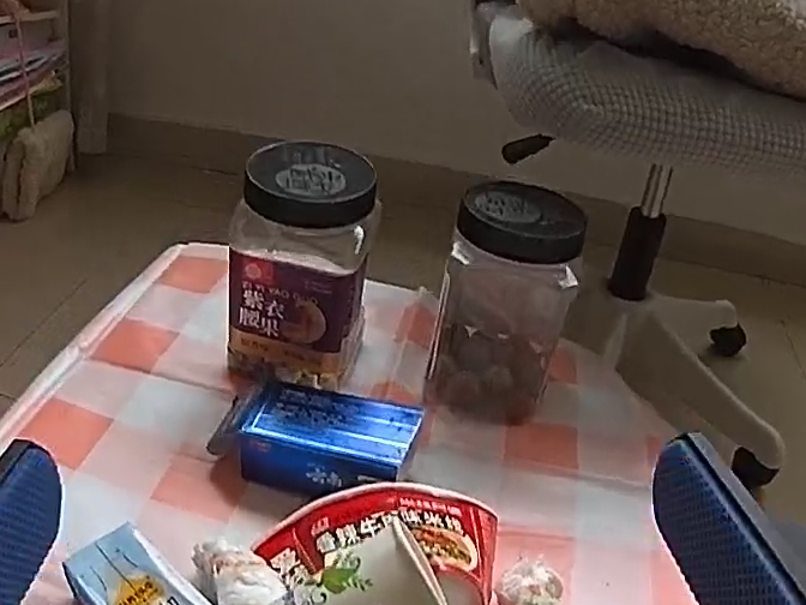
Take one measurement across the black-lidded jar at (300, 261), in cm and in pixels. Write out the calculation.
Physical size ≈ 9.5 cm
Opposite edges: (229, 251), (363, 271)
Size in the image = sqrt((363 - 229)^2 + (271 - 251)^2) = 135 px
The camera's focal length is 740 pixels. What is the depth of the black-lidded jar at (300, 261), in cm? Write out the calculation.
Depth = focal length * physical size / size in the image = 740 * 9.5 / 135 = 52.1 cm
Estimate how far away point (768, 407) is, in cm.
99.8
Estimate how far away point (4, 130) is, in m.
1.201
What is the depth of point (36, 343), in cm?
98.6
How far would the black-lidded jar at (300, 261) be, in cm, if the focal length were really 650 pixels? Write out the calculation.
Depth = focal length * physical size / size in the image = 650 * 9.5 / 135 = 45.7 cm
